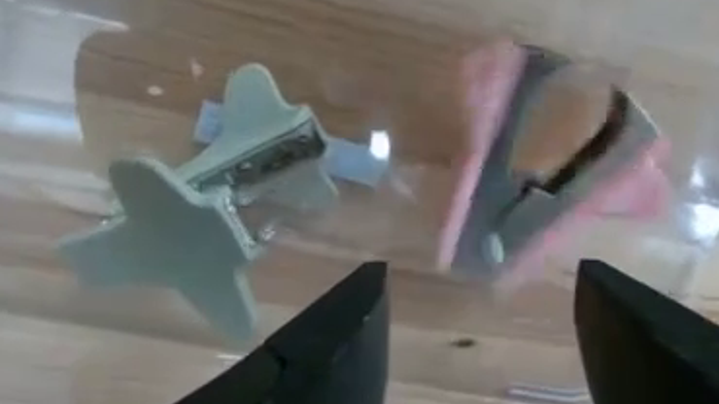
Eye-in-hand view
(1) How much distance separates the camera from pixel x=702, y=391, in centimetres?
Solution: about 6.4 centimetres
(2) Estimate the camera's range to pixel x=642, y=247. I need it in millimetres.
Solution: about 176 millimetres
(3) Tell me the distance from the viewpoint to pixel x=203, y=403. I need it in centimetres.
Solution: about 6.4 centimetres
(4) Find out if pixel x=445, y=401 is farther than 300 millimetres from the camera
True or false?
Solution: false
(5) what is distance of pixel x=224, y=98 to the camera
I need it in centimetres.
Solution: about 14.6 centimetres
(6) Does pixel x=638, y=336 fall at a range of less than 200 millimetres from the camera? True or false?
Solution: true
